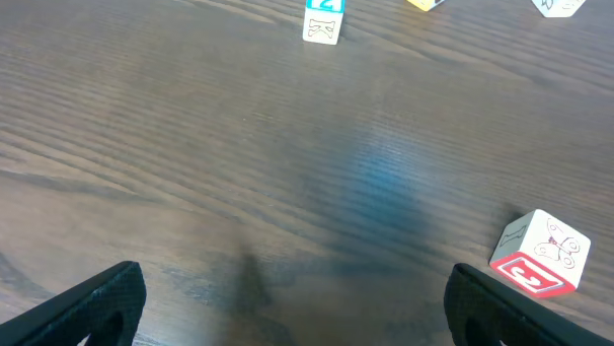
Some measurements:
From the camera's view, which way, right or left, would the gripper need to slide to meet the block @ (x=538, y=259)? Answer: Right
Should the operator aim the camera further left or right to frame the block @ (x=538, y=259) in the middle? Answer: Right
